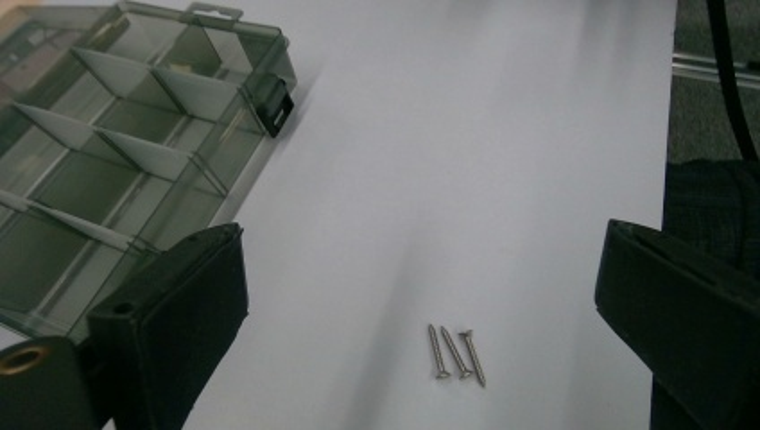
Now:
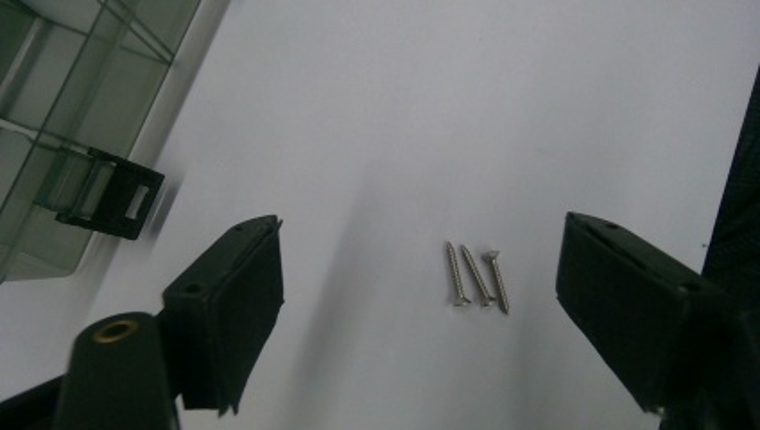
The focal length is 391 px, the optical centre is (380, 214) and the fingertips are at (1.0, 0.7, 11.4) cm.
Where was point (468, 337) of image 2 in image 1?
[450, 408]
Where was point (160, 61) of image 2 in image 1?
[218, 196]
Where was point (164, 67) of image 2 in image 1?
[220, 200]
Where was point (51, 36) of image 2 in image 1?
[146, 185]
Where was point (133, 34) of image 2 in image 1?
[205, 178]
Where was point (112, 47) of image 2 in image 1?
[187, 189]
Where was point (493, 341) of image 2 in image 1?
[473, 412]
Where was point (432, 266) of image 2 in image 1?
[416, 344]
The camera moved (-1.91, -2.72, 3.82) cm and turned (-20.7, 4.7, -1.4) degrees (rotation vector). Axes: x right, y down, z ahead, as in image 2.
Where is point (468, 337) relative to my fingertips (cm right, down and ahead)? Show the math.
Match in image 1: (450, 408)
Lens distortion: small
Corrected for the turn = (450, 408) rotated by (20.7, -4.7, 1.4) degrees = (409, 253)
Shift in y = 253 - 337 = -84 px
Pixels from centre = 253 - 214 = 39 px
Depth = (focal length * move down - pixels from centre * move ahead) / shift = (391 * (-2.72) - 39 * 3.82) / (-84) = (-1063.52 - 148.98) / (-84) = -1212.5 / (-84) = 14.4 cm
Right of the camera = (x - centre x) * depth / focal length = (468 - 380) * 14.4 / 391 = 3.2 cm
Down from the camera = (y - centre y) * depth / focal length = (337 - 214) * 14.4 / 391 = 4.5 cm
From the fingertips = (right, down, depth) - fingertips = (3.2, 4.5, 14.4) - (1.0, 0.7, 11.4) = (2.2, 3.8, 3.0) cm
Would the fingertips close on that exact spot? no
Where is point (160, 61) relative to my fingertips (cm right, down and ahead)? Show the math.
Match in image 1: (218, 196)
Lens distortion: small
Corrected for the turn = (218, 196) rotated by (20.7, -4.7, 1.4) degrees = (164, 36)
Shift in y = 36 - 61 = -25 px
Pixels from centre = 36 - 214 = -178 px
Depth = (focal length * move down - pixels from centre * move ahead) / shift = (391 * (-2.72) - (-178) * 3.82) / (-25) = (-1063.52 - (-679.96)) / (-25) = -383.56 / (-25) = 15.3 cm
Right of the camera ≈ -8.8 cm
Down from the camera ≈ -6.0 cm
From the fingertips = (right, down, depth) - fingertips = (-8.8, -6.0, 15.3) - (1.0, 0.7, 11.4) = (-9.8, -6.7, 3.9) cm
Would the fingertips close on that exact spot? no
